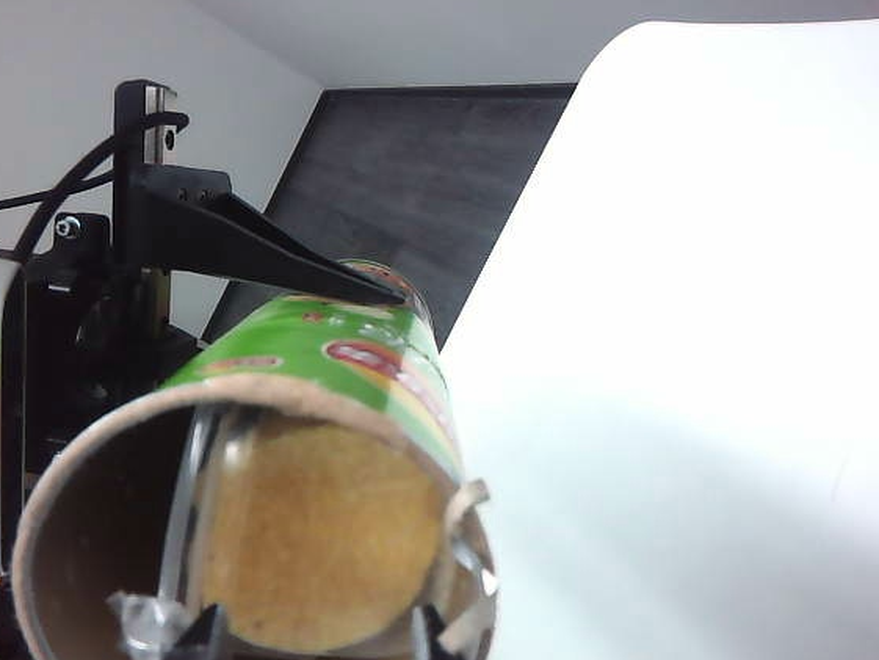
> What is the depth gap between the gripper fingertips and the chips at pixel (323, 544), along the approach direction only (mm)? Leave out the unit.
29
